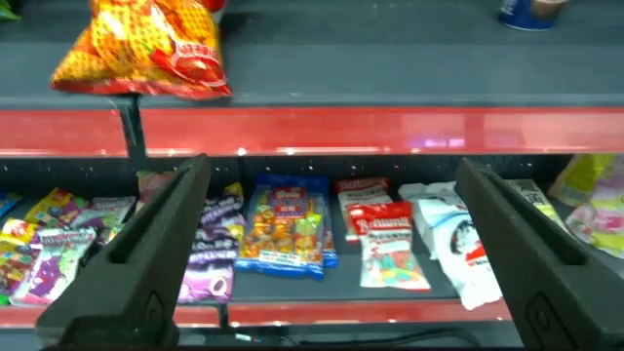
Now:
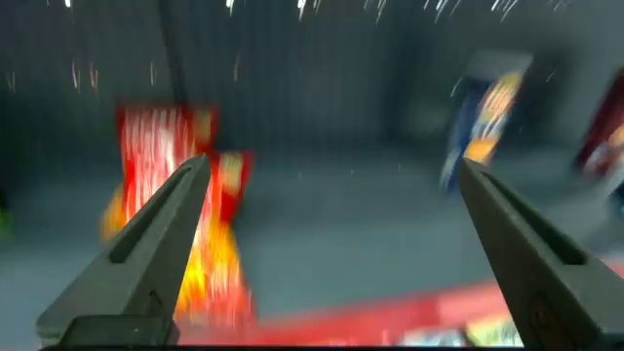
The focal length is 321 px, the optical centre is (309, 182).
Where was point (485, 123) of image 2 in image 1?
out of view
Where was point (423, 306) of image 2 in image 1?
[429, 111]
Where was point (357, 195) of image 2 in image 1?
[387, 20]
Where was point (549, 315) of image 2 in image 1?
on the gripper
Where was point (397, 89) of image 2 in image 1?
out of view
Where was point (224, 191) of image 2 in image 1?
out of view
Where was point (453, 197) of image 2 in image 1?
[515, 29]
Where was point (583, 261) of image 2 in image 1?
on the gripper
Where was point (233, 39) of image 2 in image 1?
out of view
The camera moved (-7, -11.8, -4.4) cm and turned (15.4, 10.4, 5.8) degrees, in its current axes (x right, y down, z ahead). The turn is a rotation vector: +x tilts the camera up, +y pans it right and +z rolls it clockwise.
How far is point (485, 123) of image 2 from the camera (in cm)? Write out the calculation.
Same point in image 1: out of view, so can't triangulate
Depth by eye ≈ 44.7 cm
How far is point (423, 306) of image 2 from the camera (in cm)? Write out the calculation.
Same point in image 1: (429, 111)
Lens distortion: small
With the camera's turn undone = (429, 111) rotated by (-15.4, -10.4, -5.8) degrees = (361, 192)
Shift in y = 192 − 306 = -114 px
Pixels from centre = 192 − 182 = 10 px
Depth = (focal length × move down − pixels from centre × move ahead) / shift = (321 × (-11.8) − 10 × (-4.4)) / (-114) = (-3787.8 − (-44)) / (-114) = -3743.8 / (-114) = 32.8 cm
